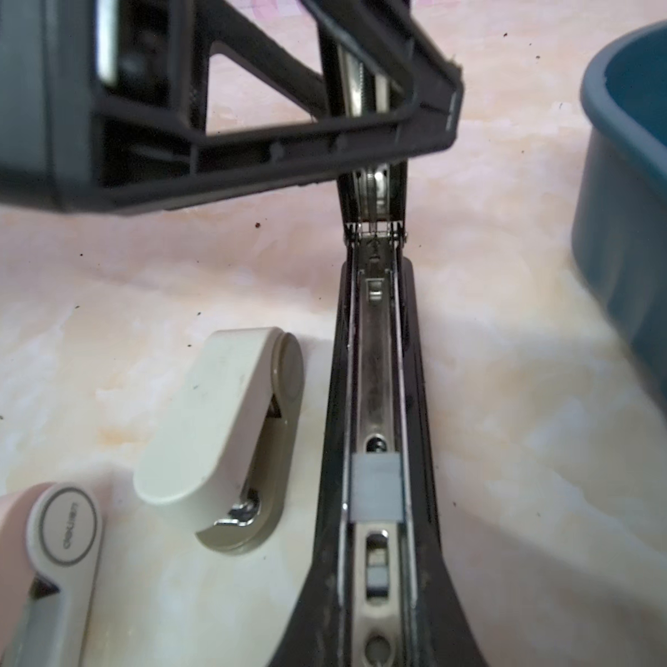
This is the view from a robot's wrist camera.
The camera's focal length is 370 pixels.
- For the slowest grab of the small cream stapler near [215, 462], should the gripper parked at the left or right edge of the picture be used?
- Right
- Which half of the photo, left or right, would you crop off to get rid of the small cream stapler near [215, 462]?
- Left
